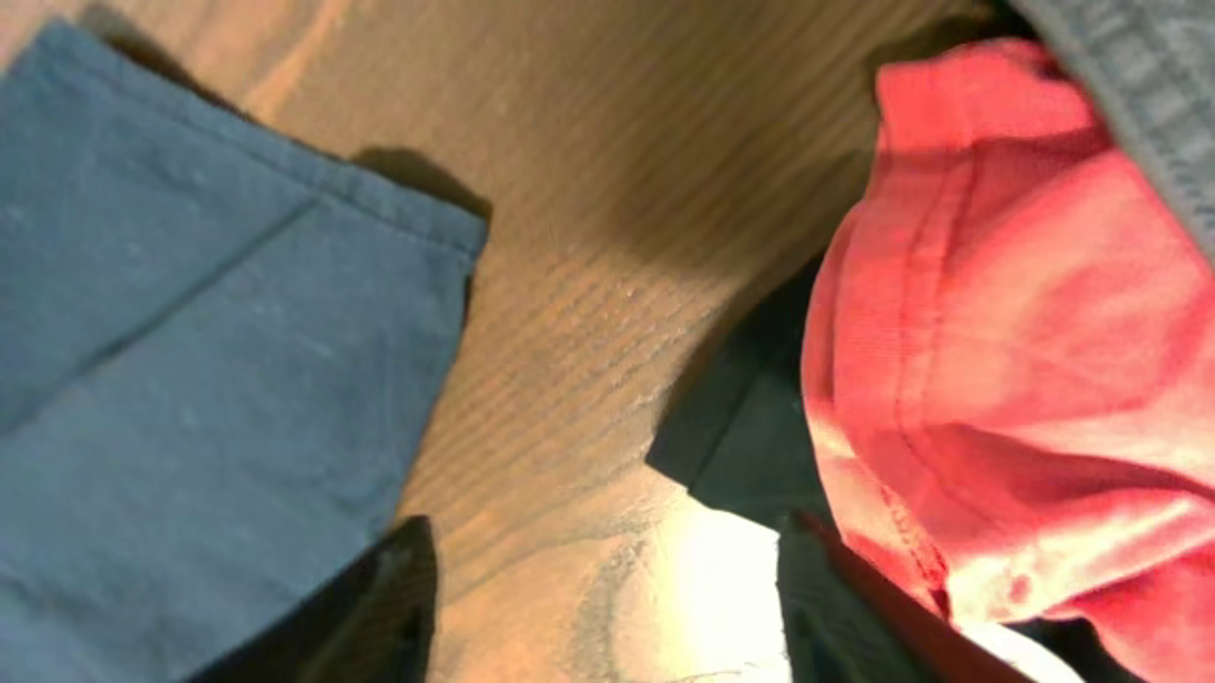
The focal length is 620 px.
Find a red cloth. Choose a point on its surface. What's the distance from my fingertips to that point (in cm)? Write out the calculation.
Where the fingertips would meet: at (600, 565), depth ≈ 9.5 cm
Red cloth: at (1010, 351), depth ≈ 11.5 cm
Forward = object depth - fingertip depth = 11.5 - 9.5 = 2.0 cm
Right of the fingertips ≈ 7.7 cm
Down from the fingertips ≈ -3.2 cm
Distance = sqrt(forward^2 + right^2 + down^2) = sqrt(2.0^2 + 7.7^2 + (-3.2)^2) = 8.6 cm
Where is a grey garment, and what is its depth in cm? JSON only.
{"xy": [234, 277], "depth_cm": 22.5}
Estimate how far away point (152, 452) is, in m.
0.25
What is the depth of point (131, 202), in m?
0.24
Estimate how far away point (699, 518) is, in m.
0.17
